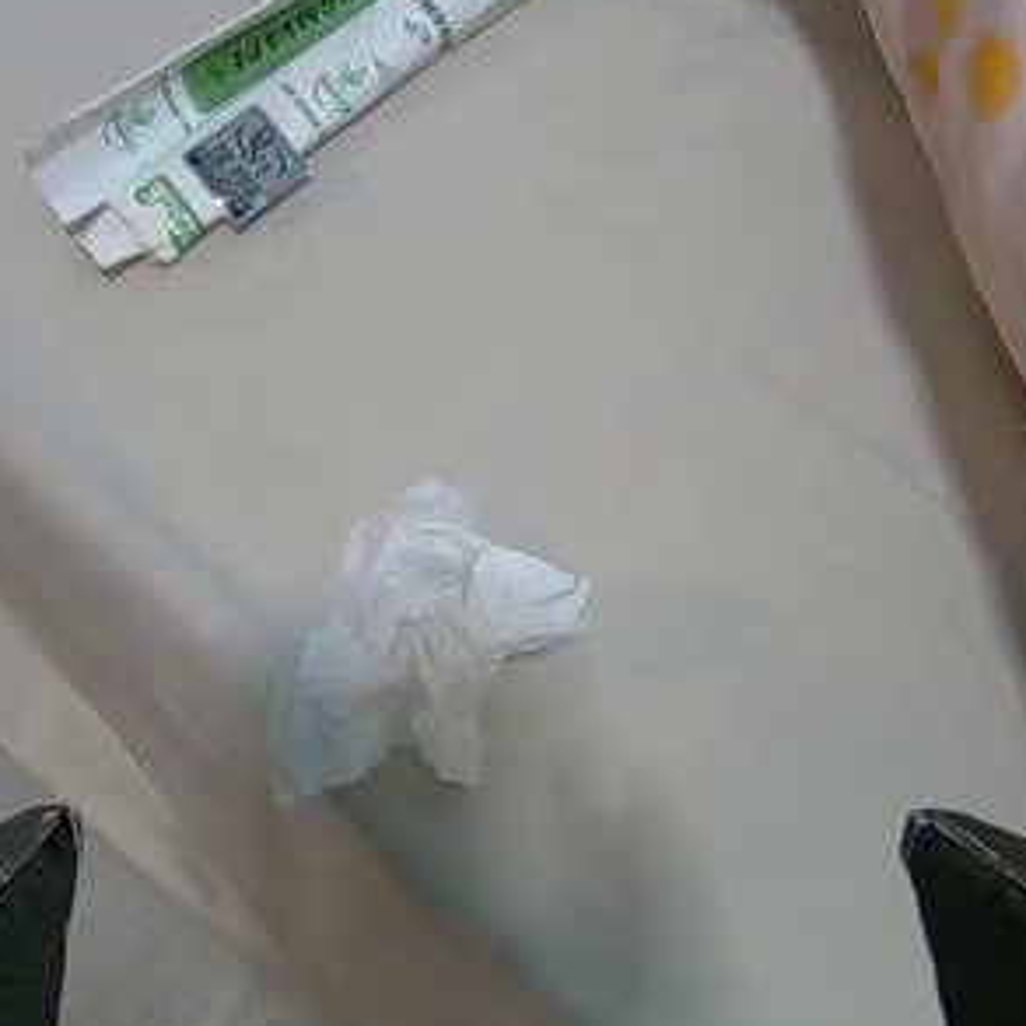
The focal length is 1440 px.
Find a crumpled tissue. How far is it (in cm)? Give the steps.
Pixel: (428, 646)
Endpoints: (332, 789), (494, 540)
Apparent size = sqrt((494 - 332)^2 + (789 - 540)^2) = 297 px
Real size: about 6.3 cm
Depth = focal length * real size / apparent size = 1440 * 6.3 / 297 = 30.5 cm
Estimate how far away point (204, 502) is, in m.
0.343
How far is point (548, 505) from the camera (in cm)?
33.1
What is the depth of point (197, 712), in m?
0.349
